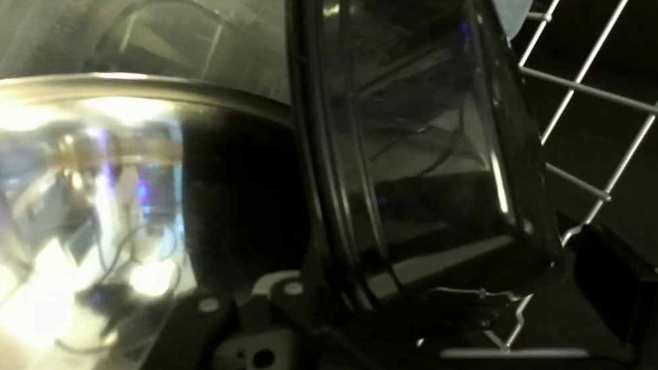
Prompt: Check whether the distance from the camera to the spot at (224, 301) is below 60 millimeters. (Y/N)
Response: N

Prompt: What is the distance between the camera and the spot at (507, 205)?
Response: Approx. 123 millimeters

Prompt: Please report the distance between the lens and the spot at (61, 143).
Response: Approx. 168 millimeters

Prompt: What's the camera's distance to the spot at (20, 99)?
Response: Approx. 158 millimeters

